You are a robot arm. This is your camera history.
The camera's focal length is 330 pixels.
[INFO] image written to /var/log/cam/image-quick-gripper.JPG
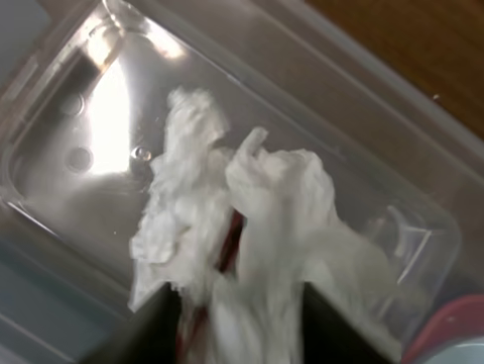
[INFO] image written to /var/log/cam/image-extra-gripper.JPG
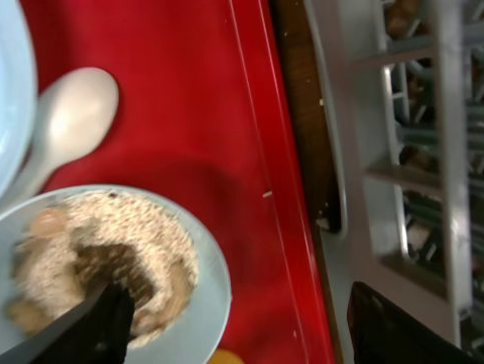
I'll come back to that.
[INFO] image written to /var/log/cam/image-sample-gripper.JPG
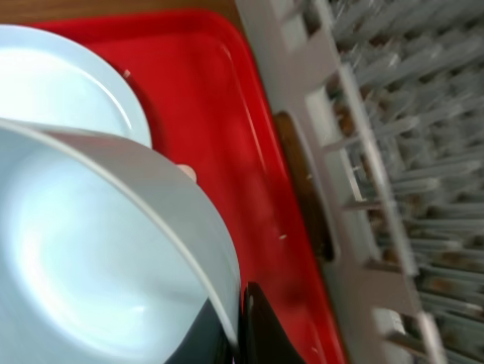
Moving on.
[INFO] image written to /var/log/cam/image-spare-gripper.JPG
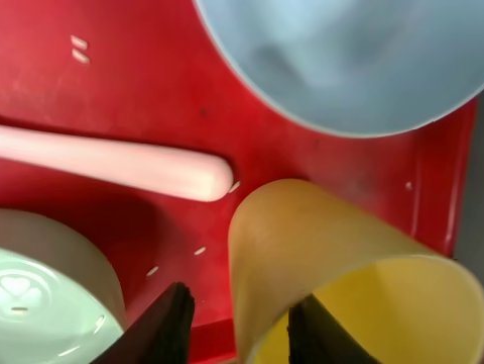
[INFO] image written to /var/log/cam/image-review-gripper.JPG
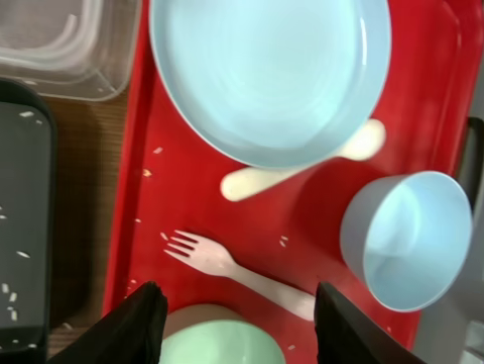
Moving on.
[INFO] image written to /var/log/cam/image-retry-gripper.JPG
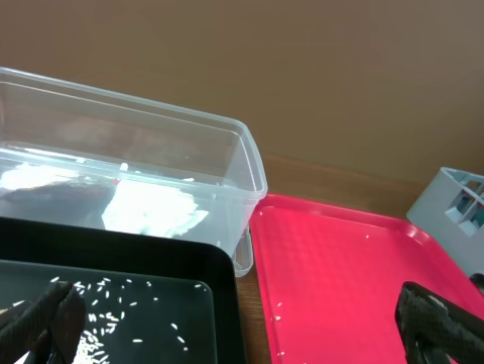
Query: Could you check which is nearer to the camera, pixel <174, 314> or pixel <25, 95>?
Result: That's pixel <174, 314>.
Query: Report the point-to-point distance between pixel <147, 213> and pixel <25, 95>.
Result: Looks like 0.240 m.
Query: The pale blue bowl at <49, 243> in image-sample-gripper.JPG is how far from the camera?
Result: About 0.139 m from the camera.
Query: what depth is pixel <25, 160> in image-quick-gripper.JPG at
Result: Depth: 0.224 m.
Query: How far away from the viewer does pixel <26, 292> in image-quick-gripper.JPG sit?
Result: Roughly 0.222 m.
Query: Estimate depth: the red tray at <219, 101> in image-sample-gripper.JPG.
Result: I'd say 0.304 m.
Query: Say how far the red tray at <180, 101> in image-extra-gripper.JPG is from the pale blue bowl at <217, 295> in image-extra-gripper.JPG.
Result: 0.109 m
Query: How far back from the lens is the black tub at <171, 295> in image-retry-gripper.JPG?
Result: About 0.298 m from the camera.
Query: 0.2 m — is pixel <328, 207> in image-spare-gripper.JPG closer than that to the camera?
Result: Yes.
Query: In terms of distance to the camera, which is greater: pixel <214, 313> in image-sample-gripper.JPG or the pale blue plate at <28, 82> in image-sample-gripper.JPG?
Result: The pale blue plate at <28, 82> in image-sample-gripper.JPG sits farther back.
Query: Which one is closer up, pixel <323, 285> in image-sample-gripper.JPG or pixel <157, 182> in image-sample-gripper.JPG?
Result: Pixel <157, 182> in image-sample-gripper.JPG is nearer the lens.
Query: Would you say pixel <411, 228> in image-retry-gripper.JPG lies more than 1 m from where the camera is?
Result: No.
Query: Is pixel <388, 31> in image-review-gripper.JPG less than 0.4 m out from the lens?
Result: Yes.
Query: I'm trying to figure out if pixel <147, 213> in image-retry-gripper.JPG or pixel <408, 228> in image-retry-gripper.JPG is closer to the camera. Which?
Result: It looks like pixel <147, 213> in image-retry-gripper.JPG is nearer.
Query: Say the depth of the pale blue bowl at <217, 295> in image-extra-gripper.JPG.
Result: About 0.184 m from the camera.
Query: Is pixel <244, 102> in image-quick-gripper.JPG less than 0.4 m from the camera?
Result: Yes.
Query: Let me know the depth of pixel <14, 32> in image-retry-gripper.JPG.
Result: Around 0.501 m.
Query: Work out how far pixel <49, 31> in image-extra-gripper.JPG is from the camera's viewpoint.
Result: The camera is 0.155 m from pixel <49, 31> in image-extra-gripper.JPG.
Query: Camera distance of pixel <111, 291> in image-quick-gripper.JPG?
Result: Approximately 0.225 m.
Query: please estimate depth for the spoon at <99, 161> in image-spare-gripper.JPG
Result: 0.135 m from the camera.
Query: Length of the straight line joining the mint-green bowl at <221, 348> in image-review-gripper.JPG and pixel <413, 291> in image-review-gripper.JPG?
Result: The distance is about 0.175 m.
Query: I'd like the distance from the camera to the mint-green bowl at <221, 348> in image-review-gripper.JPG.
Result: I'd say 0.264 m.
